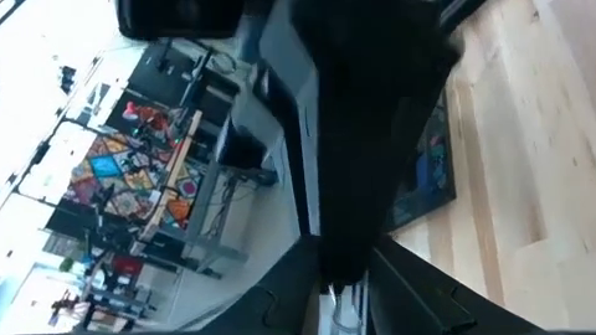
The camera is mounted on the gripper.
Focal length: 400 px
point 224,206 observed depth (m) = 3.64
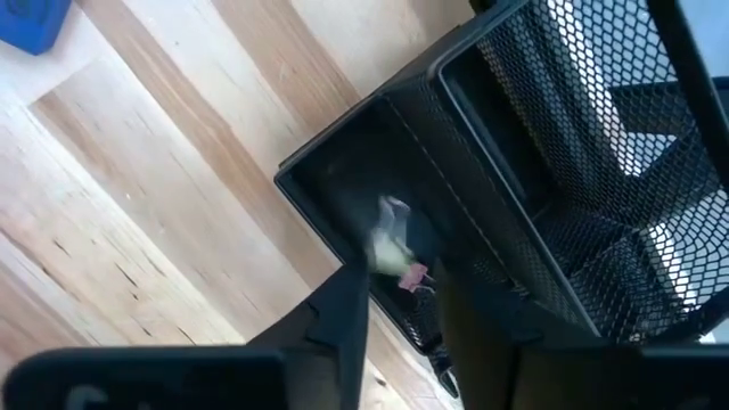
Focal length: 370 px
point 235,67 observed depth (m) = 0.16
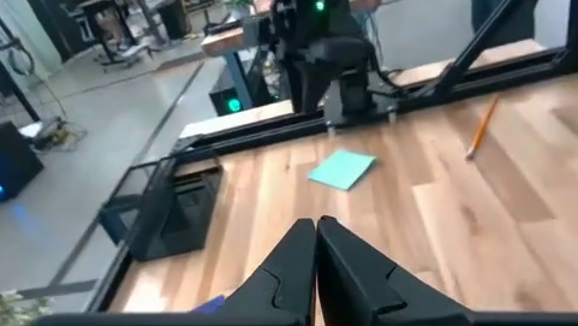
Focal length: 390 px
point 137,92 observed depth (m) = 4.31
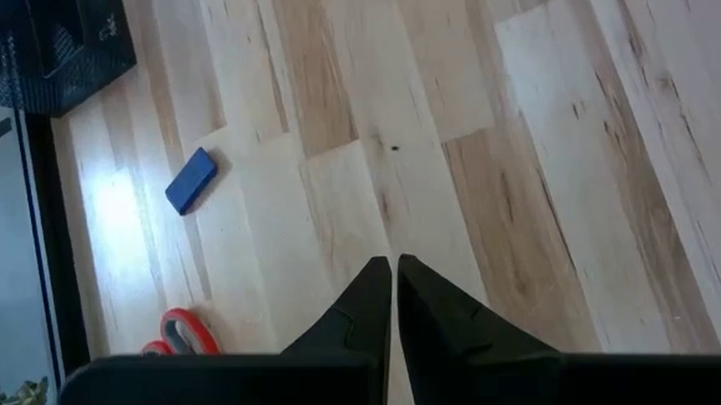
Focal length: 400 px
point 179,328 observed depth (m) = 0.28
